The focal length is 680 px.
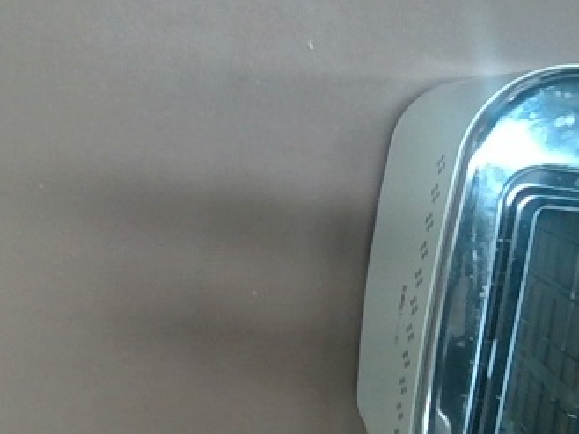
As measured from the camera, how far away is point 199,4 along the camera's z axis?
43.5cm

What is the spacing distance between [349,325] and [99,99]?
0.227 meters

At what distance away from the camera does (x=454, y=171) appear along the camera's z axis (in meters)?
0.287

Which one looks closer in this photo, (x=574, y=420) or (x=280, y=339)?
(x=574, y=420)

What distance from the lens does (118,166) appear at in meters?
0.448

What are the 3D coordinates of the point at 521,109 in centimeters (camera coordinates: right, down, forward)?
(9.1, -4.2, 27.5)

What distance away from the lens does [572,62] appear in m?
0.452

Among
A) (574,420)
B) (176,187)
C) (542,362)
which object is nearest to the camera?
(574,420)

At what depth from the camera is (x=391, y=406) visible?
13.59 inches

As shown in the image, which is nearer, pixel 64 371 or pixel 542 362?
pixel 542 362

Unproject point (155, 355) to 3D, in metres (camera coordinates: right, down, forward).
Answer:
(-0.094, 0.097, 0.468)

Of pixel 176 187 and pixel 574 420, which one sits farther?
pixel 176 187

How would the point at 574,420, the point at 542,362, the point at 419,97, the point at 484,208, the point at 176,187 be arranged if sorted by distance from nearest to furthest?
the point at 484,208 → the point at 574,420 → the point at 542,362 → the point at 419,97 → the point at 176,187

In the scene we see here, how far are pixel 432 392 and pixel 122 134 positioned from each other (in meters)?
0.263

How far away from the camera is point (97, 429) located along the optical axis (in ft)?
1.557

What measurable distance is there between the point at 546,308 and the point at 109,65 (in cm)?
29.8

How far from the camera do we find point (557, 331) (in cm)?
32.7

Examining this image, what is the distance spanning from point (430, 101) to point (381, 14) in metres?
0.088

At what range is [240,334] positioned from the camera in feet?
1.538

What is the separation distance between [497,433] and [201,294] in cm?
22.9

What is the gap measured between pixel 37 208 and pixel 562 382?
332 mm

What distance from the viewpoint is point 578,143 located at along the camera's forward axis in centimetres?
27.6

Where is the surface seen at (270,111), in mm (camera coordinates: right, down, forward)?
(-13, -69, 447)
